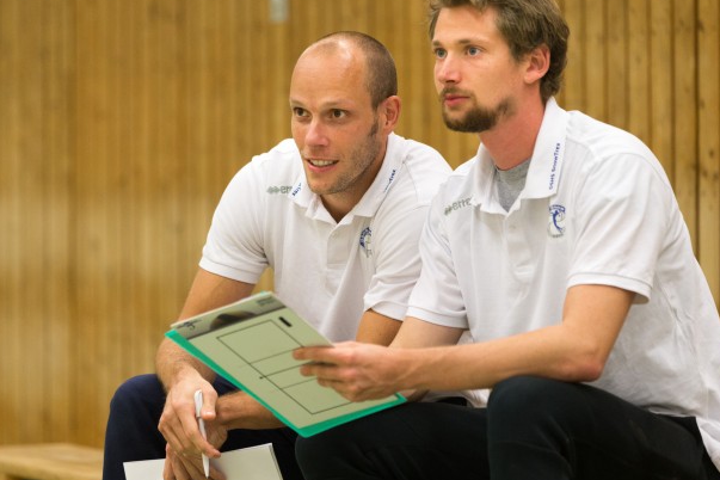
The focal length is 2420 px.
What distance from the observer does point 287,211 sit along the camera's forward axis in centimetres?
573

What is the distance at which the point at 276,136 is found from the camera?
9.65 metres

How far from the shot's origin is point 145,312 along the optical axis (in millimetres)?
10510

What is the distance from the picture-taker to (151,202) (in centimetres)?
1051

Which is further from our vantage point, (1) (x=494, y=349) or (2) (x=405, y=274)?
(2) (x=405, y=274)

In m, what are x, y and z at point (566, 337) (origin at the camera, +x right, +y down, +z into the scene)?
(0.34, 0.16, 3.95)

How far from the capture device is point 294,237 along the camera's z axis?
5688 millimetres

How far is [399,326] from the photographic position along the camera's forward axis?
5.14m

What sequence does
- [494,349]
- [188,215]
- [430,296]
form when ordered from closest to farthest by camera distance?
[494,349] < [430,296] < [188,215]

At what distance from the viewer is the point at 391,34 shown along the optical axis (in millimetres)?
8944

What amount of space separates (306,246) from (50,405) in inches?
227

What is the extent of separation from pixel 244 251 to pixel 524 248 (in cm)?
139

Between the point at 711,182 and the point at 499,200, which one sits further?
the point at 711,182

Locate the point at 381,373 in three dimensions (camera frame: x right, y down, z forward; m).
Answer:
(0.04, 0.22, 4.01)

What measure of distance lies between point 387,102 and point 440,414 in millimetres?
1195

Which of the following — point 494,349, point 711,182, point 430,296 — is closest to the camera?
point 494,349

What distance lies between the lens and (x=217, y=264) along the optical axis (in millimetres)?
5809

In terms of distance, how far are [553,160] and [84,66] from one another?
6.71 metres

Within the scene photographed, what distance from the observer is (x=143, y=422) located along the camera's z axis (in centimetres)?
541

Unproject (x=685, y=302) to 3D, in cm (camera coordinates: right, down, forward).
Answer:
(60, 11, 443)

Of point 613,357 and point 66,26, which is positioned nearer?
point 613,357

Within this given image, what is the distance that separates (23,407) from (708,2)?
5.07 m

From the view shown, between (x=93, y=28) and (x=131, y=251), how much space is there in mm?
1048
